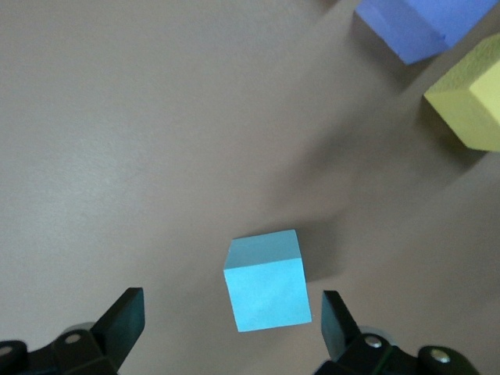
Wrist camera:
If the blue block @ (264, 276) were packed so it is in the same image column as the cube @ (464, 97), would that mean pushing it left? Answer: No
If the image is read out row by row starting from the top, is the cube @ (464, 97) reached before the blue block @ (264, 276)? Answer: Yes
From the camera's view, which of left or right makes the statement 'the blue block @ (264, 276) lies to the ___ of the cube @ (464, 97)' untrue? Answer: Right
